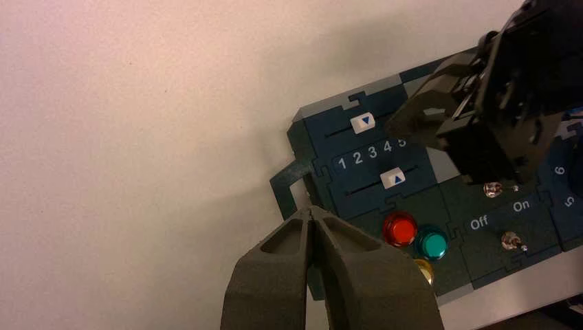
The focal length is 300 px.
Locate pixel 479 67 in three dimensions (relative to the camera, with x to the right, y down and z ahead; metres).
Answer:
(0.120, -0.064, 0.188)

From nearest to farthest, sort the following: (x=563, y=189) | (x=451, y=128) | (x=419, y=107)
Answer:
(x=451, y=128) → (x=419, y=107) → (x=563, y=189)

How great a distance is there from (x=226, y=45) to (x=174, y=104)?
0.301ft

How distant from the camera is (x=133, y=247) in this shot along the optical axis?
1.105 ft

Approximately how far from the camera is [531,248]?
0.286m

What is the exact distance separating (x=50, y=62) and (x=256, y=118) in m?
0.237

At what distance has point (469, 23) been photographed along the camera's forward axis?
373 millimetres

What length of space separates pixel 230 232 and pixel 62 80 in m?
0.254

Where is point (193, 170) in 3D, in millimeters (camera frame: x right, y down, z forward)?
(-112, 3, 343)

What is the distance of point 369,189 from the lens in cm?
27.1

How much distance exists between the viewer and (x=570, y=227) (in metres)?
0.290

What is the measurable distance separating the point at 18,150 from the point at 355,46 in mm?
402

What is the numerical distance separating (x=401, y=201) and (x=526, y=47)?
15.5cm

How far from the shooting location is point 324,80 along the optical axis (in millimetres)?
356

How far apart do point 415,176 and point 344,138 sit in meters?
0.076

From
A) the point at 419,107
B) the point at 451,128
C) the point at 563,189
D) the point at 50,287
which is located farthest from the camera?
the point at 50,287

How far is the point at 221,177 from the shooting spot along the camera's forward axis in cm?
34.5

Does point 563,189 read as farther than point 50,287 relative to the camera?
No

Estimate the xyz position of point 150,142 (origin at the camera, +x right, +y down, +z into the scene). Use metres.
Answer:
(-0.160, -0.028, 0.339)

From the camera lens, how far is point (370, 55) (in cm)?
36.1

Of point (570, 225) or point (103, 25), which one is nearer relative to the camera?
point (570, 225)

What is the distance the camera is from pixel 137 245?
33.7 centimetres

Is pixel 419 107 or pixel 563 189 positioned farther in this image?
pixel 563 189
